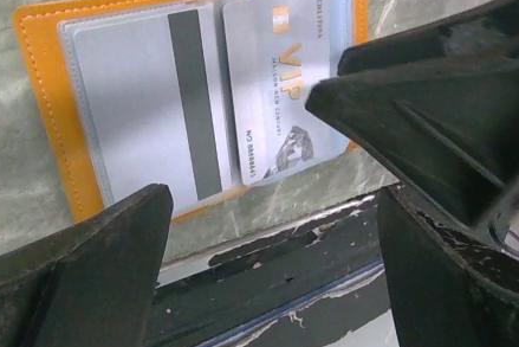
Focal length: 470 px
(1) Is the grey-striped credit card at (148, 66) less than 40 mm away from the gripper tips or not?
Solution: no
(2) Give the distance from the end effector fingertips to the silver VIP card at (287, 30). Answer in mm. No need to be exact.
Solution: 90 mm
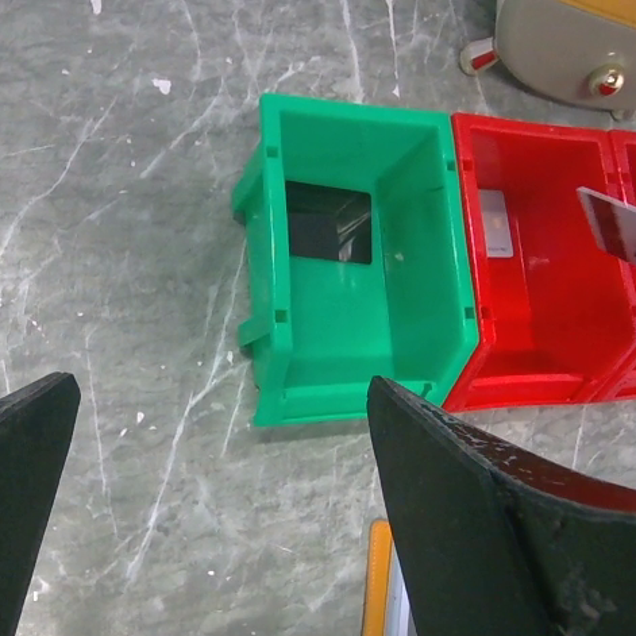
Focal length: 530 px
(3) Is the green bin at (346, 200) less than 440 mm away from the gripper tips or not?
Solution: yes
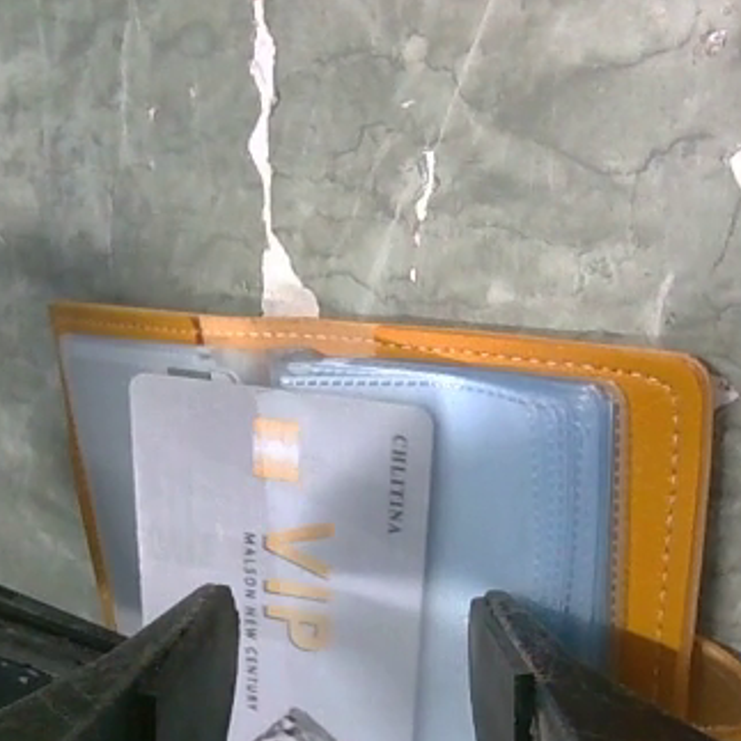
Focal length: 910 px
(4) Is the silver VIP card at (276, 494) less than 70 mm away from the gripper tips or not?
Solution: yes
